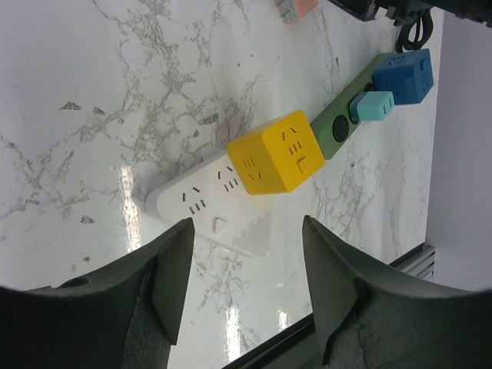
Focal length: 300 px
Towing the blue cube located at (403, 75) and the yellow cube adapter located at (279, 151) away from the lens together, is the blue cube located at (403, 75) the trailing one?

no

Is there more horizontal room between the teal plug located at (372, 106) and the right edge of the photo than between it and the left edge?

no

If the arm must stay on the far side of the yellow cube adapter located at (279, 151) from the blue cube located at (403, 75), which side of the yellow cube adapter located at (279, 151) should it be on, right or left?

left

For the slowest grab of the blue cube located at (403, 75), should the gripper parked at the left or right edge of the picture be used?

left

Someone says the teal plug located at (372, 106) is farther from the camera than the yellow cube adapter located at (279, 151). Are they right?

yes

If pixel rows were numbered from the bottom of the photo upward, which of the teal plug located at (372, 106) or the white power strip located at (201, 205) would sit on a higher-numbered row?

the teal plug

